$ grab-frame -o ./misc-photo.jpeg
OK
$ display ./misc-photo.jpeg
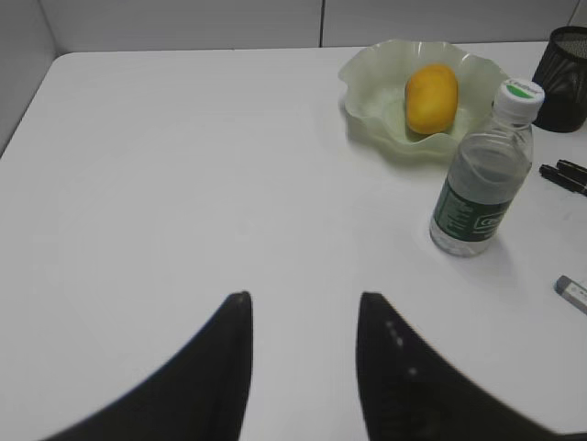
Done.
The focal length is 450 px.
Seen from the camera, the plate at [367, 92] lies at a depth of fifty-eight centimetres.
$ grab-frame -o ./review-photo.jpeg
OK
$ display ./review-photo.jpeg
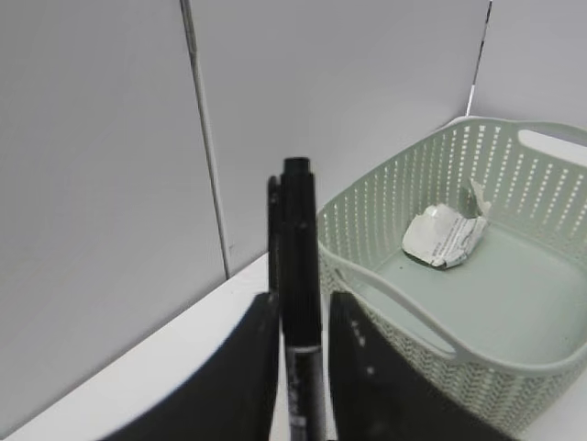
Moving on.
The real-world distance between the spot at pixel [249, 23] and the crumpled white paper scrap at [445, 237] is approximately twenty-one centimetres.
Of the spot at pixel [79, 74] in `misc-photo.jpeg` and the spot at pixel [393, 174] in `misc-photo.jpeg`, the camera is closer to the spot at pixel [393, 174] in `misc-photo.jpeg`.
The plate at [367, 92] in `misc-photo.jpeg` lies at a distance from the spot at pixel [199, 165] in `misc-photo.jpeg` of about twenty-four centimetres.
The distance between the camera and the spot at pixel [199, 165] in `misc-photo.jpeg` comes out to fifty-one centimetres.
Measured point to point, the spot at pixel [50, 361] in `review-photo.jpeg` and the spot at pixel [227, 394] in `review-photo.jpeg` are twenty-four centimetres apart.
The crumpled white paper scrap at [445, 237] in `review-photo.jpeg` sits thirty-five centimetres from the camera.
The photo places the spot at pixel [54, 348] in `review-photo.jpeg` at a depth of twenty-six centimetres.
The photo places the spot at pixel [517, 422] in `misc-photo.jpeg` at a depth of seven centimetres.
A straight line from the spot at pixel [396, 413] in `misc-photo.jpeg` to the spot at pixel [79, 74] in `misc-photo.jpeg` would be sixty-seven centimetres long.
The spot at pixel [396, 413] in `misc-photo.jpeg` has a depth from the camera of eight centimetres.
